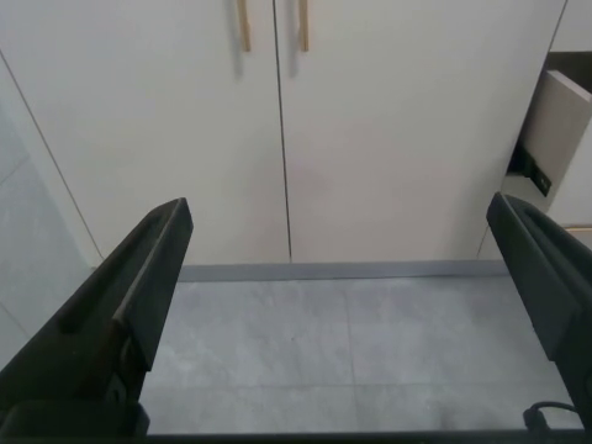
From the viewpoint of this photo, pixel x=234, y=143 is 67.1 cm away.
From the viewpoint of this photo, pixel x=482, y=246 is 82.8 cm away.
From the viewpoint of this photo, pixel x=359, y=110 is 63.1 cm away.
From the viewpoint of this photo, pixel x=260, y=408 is 72.3 cm away.
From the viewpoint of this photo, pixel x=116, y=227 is 78.8 cm away.
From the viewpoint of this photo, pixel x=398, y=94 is 61.4 cm away.
